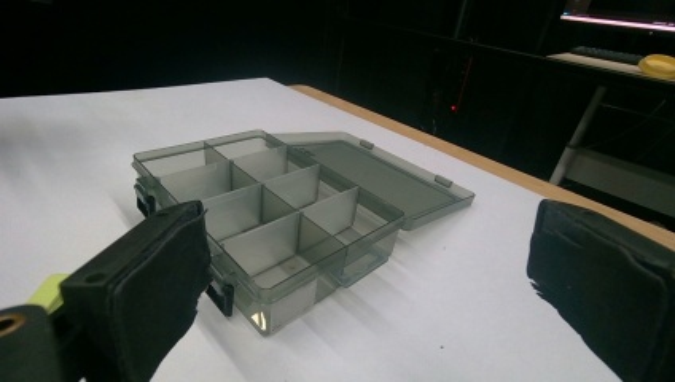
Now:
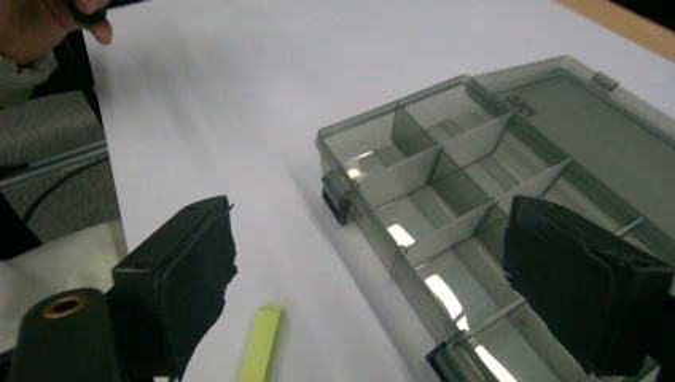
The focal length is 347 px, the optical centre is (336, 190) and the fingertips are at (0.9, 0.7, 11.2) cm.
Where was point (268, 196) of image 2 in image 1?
[88, 213]
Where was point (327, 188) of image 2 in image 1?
[138, 194]
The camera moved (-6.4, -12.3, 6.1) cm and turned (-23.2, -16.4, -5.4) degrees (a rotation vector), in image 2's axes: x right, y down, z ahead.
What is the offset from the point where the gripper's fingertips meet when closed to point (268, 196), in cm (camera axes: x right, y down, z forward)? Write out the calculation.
In image 1: (88, 213)
Lens distortion: small
With the camera's turn undone = (88, 213) rotated by (23.2, 16.4, 5.4) degrees = (211, 56)
Parallax in y = 56 - 196 = -140 px
Pixels from centre = 56 - 190 = -134 px
Depth = (focal length × move down - pixels from centre × move ahead) / parallax = (347 × (-12.3) - (-134) × 6.1) / (-140) = (-4268.1 - (-817.4)) / (-140) = -3450.7 / (-140) = 24.6 cm
Right of the camera = (x - centre x) × depth / focal length = (268 - 336) × 24.6 / 347 = -4.8 cm
Down from the camera = (y - centre y) × depth / focal length = (196 - 190) × 24.6 / 347 = 0.4 cm
From the fingertips = (right, down, depth) - fingertips = (-4.8, 0.4, 24.6) - (0.9, 0.7, 11.2) = (-5.7, -0.3, 13.4) cm
Between the fingers? no
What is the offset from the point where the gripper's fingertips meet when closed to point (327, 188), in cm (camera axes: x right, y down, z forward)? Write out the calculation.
In image 1: (138, 194)
Lens distortion: small
With the camera's turn undone = (138, 194) rotated by (23.2, 16.4, 5.4) degrees = (251, 39)
Parallax in y = 39 - 188 = -149 px
Pixels from centre = 39 - 190 = -151 px
Depth = (focal length × move down - pixels from centre × move ahead) / parallax = (347 × (-12.3) - (-151) × 6.1) / (-149) = (-4268.1 - (-921.1)) / (-149) = -3347 / (-149) = 22.5 cm
Right of the camera = (x - centre x) × depth / focal length = (327 - 336) × 22.5 / 347 = -0.6 cm
Down from the camera = (y - centre y) × depth / focal length = (188 - 190) × 22.5 / 347 = -0.1 cm
From the fingertips = (right, down, depth) - fingertips = (-0.6, -0.1, 22.5) - (0.9, 0.7, 11.2) = (-1.5, -0.8, 11.3) cm
Between the fingers? no
